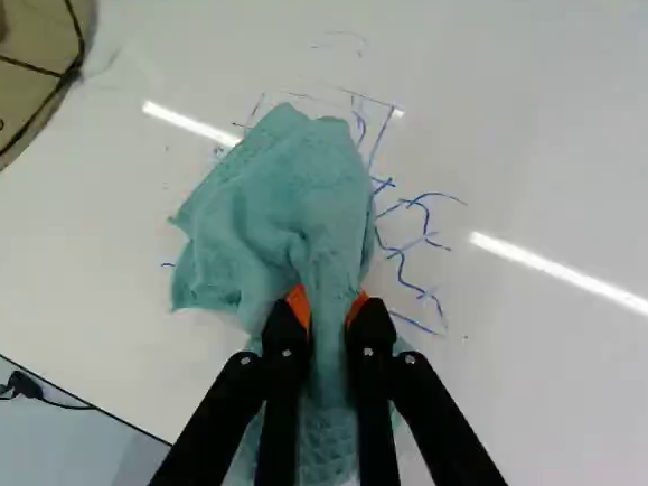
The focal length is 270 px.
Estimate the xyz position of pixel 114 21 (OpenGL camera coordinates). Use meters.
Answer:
(-0.215, 0.227, -0.268)

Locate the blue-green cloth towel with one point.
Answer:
(281, 197)

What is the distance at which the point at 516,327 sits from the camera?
200mm

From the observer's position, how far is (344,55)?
0.841 ft

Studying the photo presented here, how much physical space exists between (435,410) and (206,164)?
23.7cm

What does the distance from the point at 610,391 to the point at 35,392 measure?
4.700 feet

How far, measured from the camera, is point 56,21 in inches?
9.91

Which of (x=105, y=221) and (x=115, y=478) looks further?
(x=115, y=478)

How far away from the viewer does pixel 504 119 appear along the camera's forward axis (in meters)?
0.240

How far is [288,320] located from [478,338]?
0.158 m

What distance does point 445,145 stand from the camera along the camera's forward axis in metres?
0.235

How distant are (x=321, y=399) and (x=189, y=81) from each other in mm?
288

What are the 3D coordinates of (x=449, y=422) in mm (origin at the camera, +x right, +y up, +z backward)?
(45, -65, -94)

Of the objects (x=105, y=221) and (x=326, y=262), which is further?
(x=105, y=221)

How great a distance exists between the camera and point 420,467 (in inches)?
6.90

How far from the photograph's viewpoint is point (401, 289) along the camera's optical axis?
207 mm

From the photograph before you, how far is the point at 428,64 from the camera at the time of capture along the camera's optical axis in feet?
0.831

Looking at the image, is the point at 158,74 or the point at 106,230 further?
the point at 158,74
